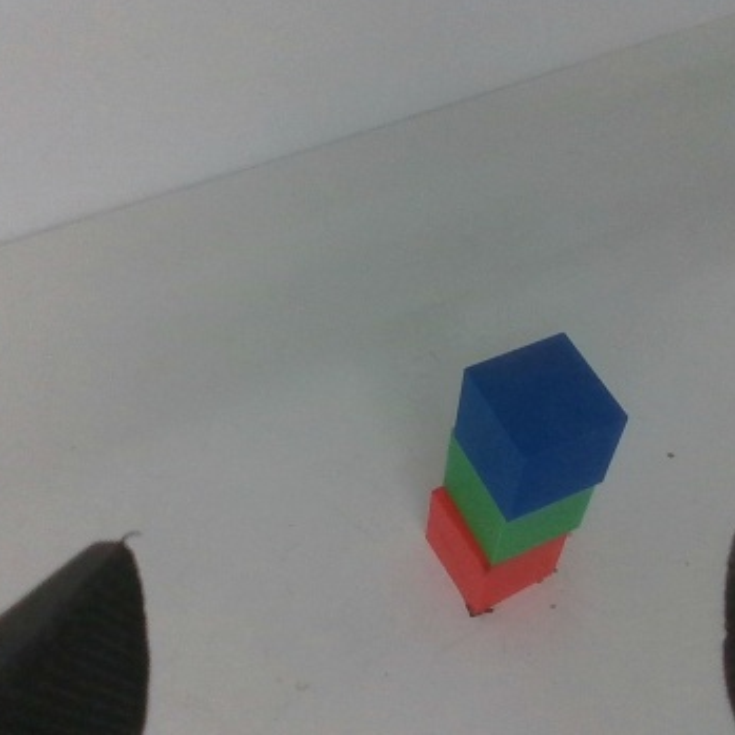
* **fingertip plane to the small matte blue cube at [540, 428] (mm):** 248
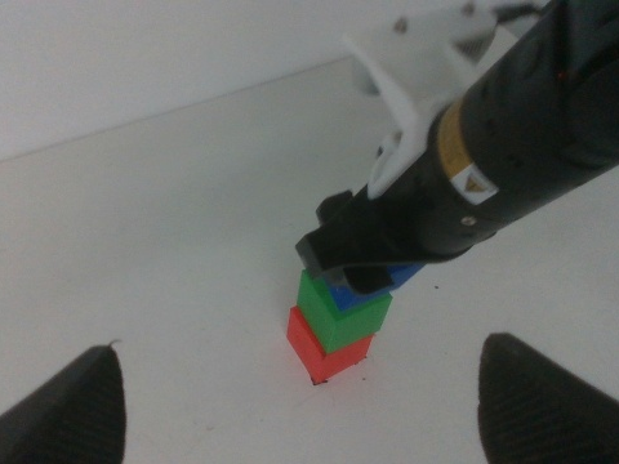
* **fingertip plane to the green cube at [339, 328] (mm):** 269
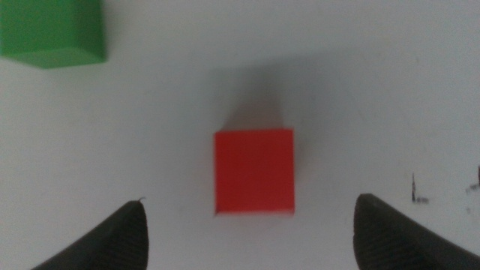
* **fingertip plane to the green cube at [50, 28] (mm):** 121
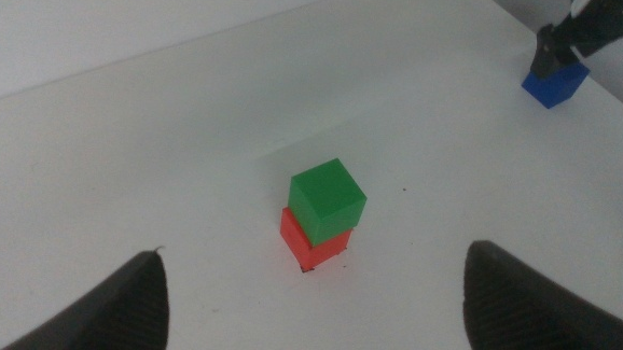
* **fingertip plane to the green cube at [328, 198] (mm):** 282
